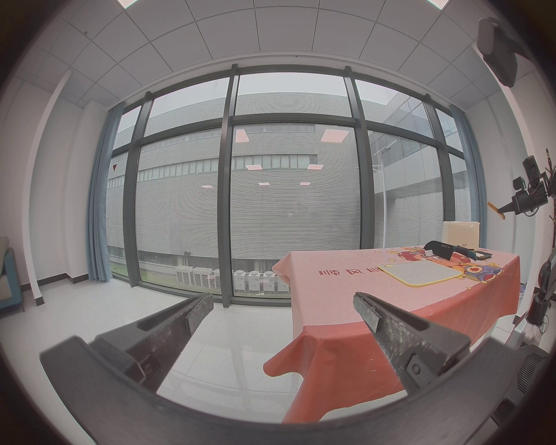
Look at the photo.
Q: Distance of the spot at [263, 134] from camera < 3.3 m?
A: yep
Q: What's the camera's distance to the spot at [313, 217] (m)? Number only.
A: 1.55
Q: What's the depth to the spot at [398, 190] (m)? Number only.
A: 1.46
Q: Where along the depth axis is the spot at [172, 187], counting from the camera (m)? Number only.
A: 1.56
Q: what is distance of the spot at [395, 189] to the camera
(Unit: m) Number only.
A: 1.46
Q: what is distance of the spot at [272, 253] to the camera
(Unit: m) Number only.
A: 1.57
Q: The spot at [198, 250] — depth (m)? Number only.
A: 1.56
